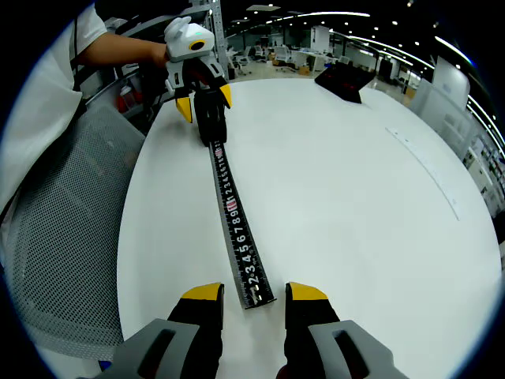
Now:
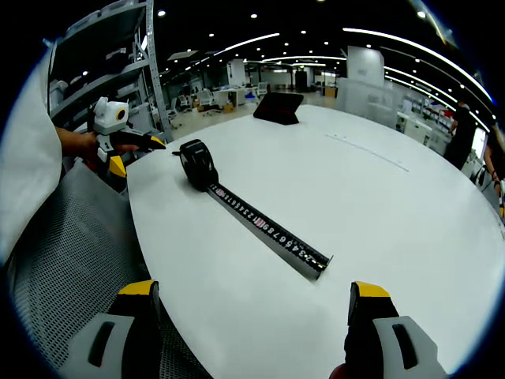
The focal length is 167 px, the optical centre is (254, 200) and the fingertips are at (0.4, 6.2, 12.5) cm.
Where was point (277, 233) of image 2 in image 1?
[240, 227]
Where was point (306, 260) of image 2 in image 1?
[247, 282]
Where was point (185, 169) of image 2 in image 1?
[197, 118]
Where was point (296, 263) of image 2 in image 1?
[236, 277]
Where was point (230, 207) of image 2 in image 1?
[216, 173]
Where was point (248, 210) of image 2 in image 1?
[230, 184]
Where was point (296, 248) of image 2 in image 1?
[248, 258]
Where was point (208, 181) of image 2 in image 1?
[214, 135]
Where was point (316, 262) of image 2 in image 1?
[259, 289]
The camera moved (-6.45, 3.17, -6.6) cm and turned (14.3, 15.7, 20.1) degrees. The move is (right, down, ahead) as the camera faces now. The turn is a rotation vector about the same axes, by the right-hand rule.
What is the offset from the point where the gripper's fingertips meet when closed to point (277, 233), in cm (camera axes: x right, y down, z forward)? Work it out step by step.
Match in image 1: (240, 227)
Lens distortion: small
Without the rotation = (240, 227) rotated by (-14.3, -15.7, -20.1) degrees = (209, 287)
Disparity in x = 209 - 277 = -68 px
Pixels from centre = 209 - 254 = -45 px
Depth = (focal length × move right - pixels from centre × move ahead) / disparity = (167 × (-6.45) - (-45) × (-6.6)) / (-68) = (-1077.15 - 297) / (-68) = -1374.15 / (-68) = 20.2 cm
Right of the camera = (x - centre x) × depth / focal length = (277 - 254) × 20.2 / 167 = 2.8 cm
Down from the camera = (y - centre y) × depth / focal length = (233 - 200) × 20.2 / 167 = 4.0 cm
Offset = (right, down, depth) - fingertips = (2.8, 4.0, 20.2) - (0.4, 6.2, 12.5) = (2.4, -2.2, 7.7) cm
If I closed now, would that point be between the fingertips? no
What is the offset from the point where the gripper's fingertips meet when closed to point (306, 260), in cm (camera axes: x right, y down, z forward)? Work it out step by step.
Match in image 1: (247, 282)
Lens distortion: small
Without the rotation = (247, 282) rotated by (-14.3, -15.7, -20.1) degrees = (239, 351)
Disparity in y = 351 - 260 = 91 px
Pixels from centre = 351 - 200 = 151 px
Depth = (focal length × move down - pixels from centre × move ahead) / disparity = (167 × 3.17 - 151 × (-6.6)) / 91 = (529.39 - (-996.6)) / 91 = 1525.99 / 91 = 16.8 cm
Right of the camera ≈ 5.7 cm
Down from the camera ≈ 6.6 cm
Offset = (right, down, depth) - fingertips = (5.7, 6.6, 16.8) - (0.4, 6.2, 12.5) = (5.3, 0.4, 4.3) cm
If I closed now, would that point be between the fingertips? no
